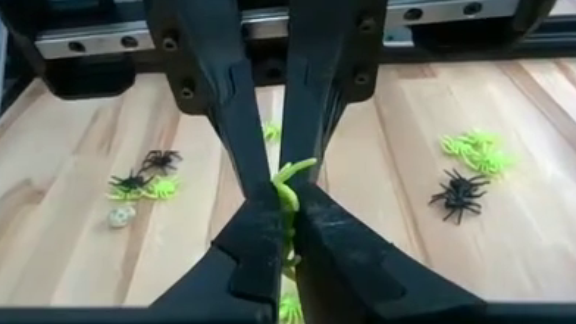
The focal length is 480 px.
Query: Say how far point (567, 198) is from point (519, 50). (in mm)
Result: 229 mm
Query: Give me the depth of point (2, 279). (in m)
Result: 0.30 m
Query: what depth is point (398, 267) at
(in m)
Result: 0.07 m
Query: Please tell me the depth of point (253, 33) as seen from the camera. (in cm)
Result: 16 cm
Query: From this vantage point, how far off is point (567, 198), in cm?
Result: 35 cm
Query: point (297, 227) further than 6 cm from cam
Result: Yes
